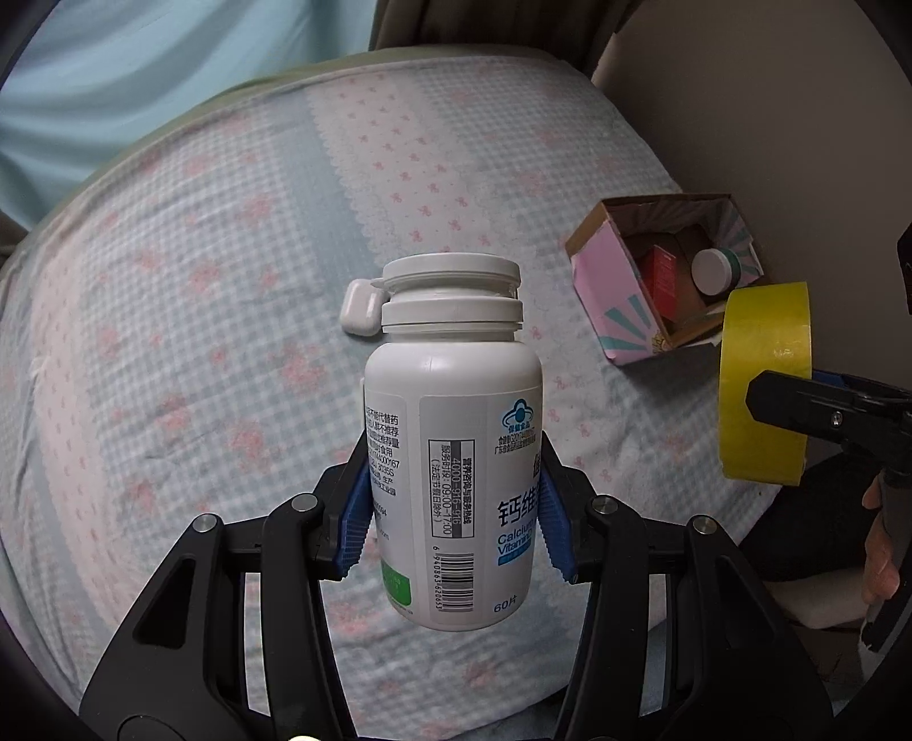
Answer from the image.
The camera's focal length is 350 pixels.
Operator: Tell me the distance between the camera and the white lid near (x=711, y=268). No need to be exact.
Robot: 41 cm.
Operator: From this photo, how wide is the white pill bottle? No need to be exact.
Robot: 4 cm.
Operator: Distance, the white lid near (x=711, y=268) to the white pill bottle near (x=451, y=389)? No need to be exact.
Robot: 52 cm.
